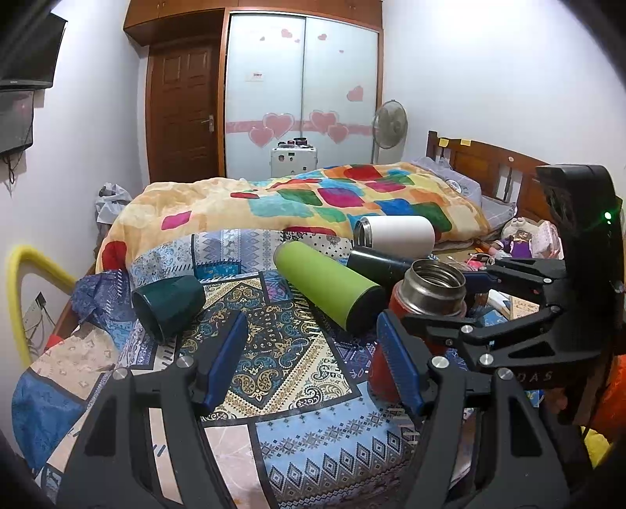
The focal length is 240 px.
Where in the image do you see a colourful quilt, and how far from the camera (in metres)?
(313, 195), 0.833 metres

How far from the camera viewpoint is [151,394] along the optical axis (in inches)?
2.20

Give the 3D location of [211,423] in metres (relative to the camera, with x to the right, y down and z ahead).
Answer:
(-0.092, 0.153, 0.160)

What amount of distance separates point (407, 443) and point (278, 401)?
0.123m

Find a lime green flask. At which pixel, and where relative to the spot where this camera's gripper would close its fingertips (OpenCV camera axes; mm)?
[328, 285], offset (17, 3, 142)

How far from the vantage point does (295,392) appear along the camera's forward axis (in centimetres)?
20.1

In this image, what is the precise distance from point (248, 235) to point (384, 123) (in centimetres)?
161.5

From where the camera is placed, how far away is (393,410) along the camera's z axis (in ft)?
0.581

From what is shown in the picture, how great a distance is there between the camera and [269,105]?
180.5cm

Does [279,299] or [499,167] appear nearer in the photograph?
[279,299]

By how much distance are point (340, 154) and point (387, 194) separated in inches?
56.48

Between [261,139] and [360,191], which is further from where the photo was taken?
[261,139]

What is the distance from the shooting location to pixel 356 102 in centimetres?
198.6

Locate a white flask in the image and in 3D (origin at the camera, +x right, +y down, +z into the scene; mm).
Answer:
(395, 231), at (135, -34, 382)

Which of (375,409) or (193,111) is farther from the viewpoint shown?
(193,111)

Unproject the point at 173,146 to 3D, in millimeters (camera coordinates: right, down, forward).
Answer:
(-1546, -1170, 2142)

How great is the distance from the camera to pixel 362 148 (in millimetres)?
2223

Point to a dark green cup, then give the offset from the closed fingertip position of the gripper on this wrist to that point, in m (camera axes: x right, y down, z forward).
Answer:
(168,305), offset (-0.162, 0.025, 0.099)

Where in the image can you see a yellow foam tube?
[13, 287]

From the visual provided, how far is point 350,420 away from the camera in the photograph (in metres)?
0.172

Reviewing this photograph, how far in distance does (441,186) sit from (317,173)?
25.18 inches

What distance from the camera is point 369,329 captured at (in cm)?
27.7
